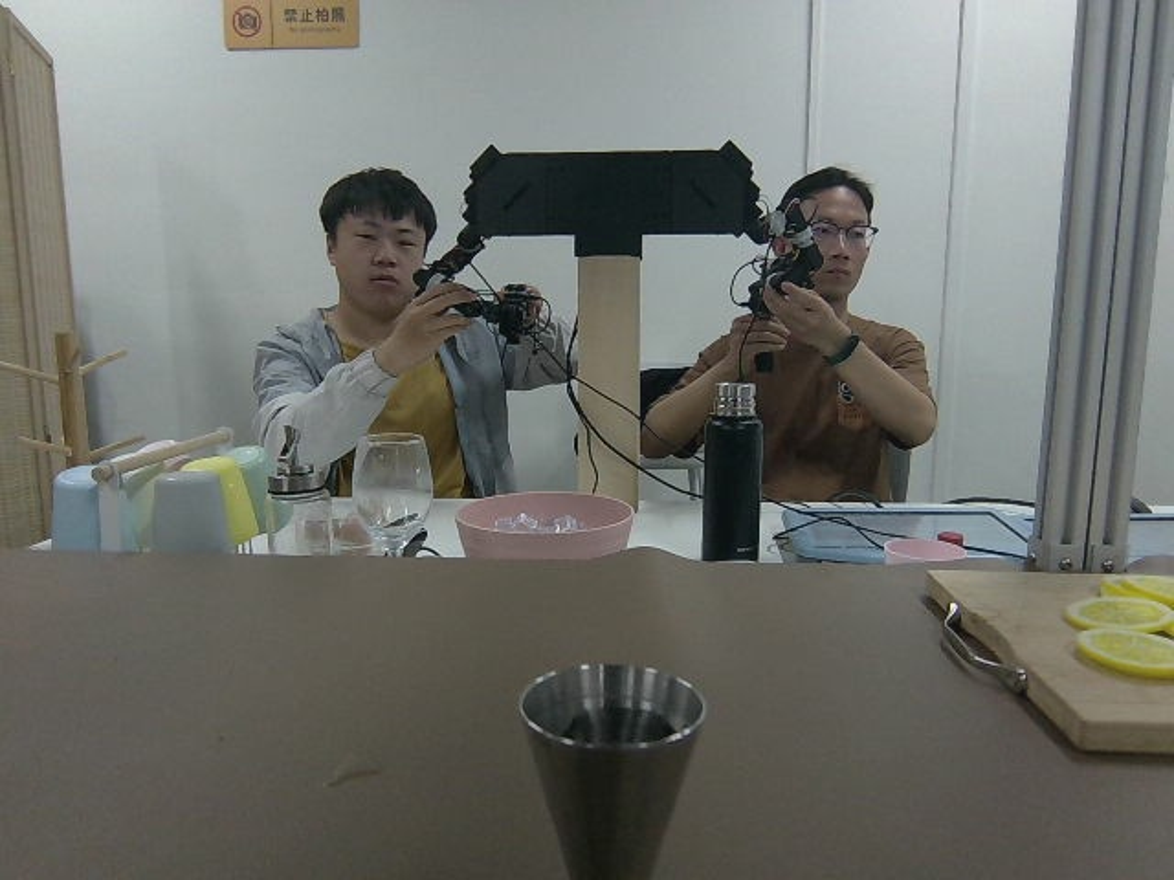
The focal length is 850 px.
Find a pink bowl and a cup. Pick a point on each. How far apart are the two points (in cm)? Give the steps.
Pink bowl: pixel (593, 539), depth ≈ 85.3 cm
Cup: pixel (189, 523), depth ≈ 79.3 cm
Offset across the image ≈ 37.6 cm
Depth offset = 85.3 − 79.3 = 6.0 cm
Total distance = √(offset across the image² + depth offset²) = √(37.6² + 6.0²) = 38.1 cm
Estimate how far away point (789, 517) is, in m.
1.17
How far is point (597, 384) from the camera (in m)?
1.29
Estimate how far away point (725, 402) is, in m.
1.02
